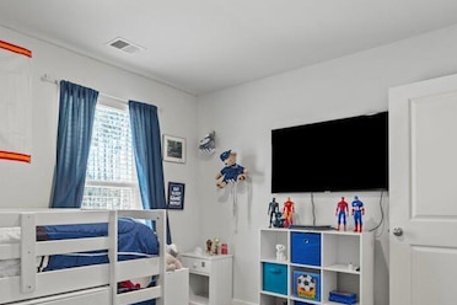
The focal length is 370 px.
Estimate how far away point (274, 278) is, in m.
3.490
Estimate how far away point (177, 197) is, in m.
4.199
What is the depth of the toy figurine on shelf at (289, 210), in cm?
359.0
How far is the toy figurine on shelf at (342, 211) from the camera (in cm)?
321.9
